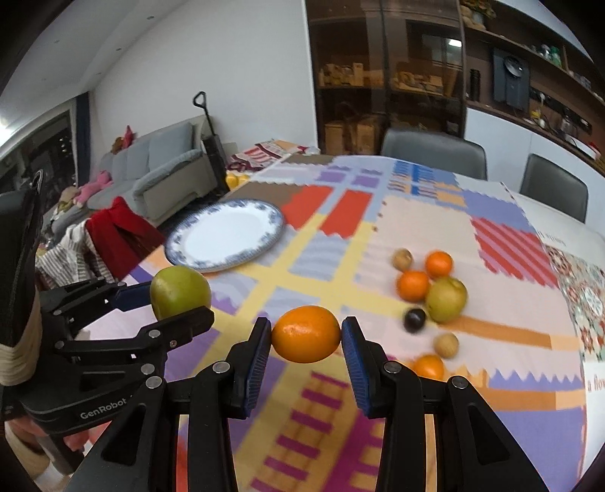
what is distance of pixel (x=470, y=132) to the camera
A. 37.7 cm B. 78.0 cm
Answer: B.
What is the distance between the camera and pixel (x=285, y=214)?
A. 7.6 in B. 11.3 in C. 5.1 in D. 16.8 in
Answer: D.
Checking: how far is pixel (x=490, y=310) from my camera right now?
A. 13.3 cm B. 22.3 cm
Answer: B.
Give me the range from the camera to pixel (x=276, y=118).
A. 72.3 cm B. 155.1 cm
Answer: B.
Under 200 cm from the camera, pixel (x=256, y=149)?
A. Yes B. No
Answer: A.
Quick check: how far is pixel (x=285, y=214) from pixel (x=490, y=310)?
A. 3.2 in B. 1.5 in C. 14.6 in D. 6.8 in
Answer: C.
